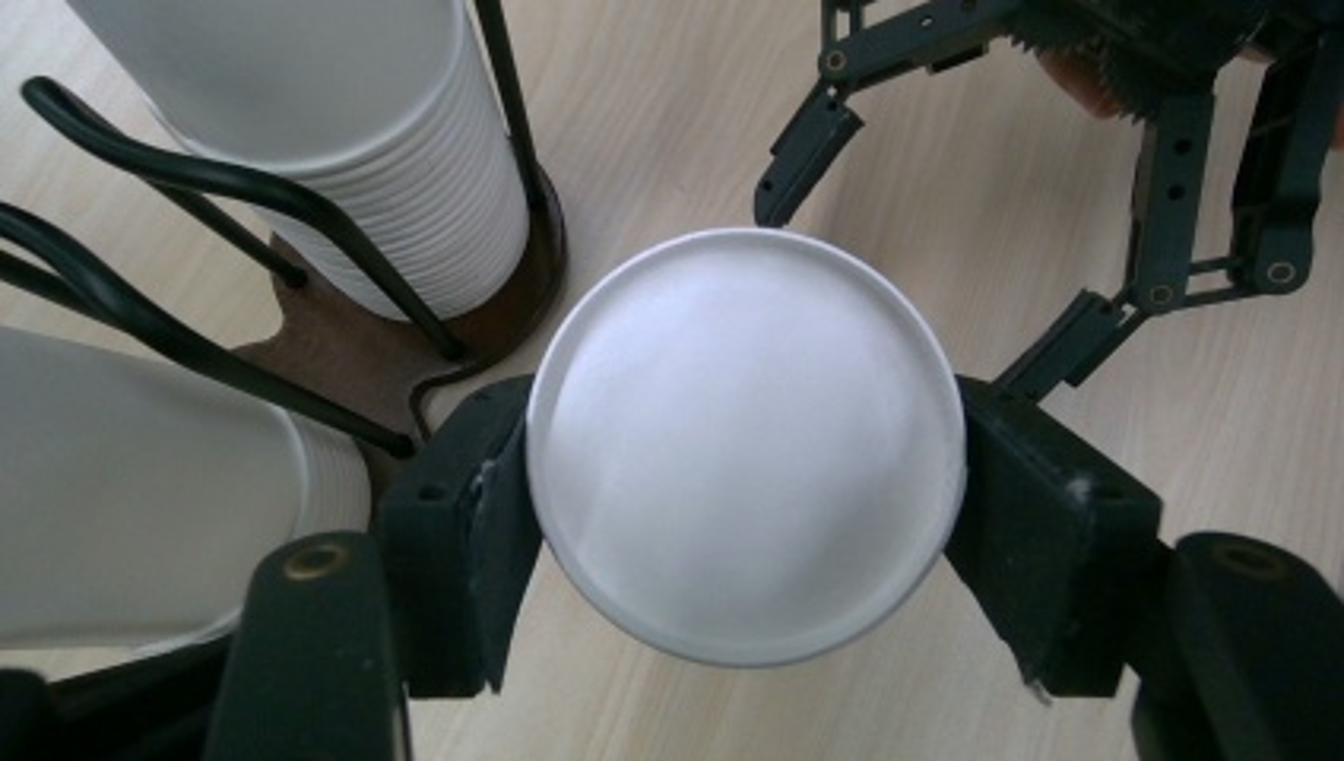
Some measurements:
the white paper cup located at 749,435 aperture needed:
2.2 in.
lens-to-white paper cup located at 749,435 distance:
3.5 in.
